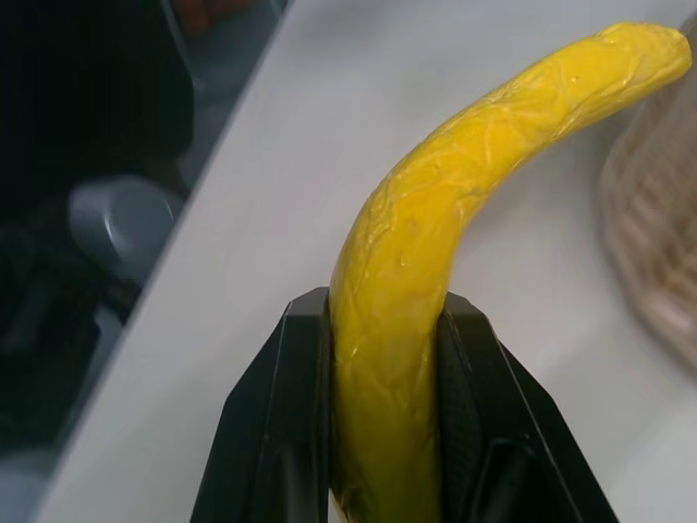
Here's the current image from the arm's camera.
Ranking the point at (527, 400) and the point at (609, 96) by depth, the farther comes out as the point at (609, 96).
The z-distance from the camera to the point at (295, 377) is 6.3 cm.
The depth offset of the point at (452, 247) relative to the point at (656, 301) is -7.0 cm.
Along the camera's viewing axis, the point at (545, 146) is 9.1 cm out.
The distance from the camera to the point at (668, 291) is 14.5 cm.
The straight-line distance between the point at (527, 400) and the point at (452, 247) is 2.9 cm.
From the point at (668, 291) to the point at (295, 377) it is 14.4 cm.
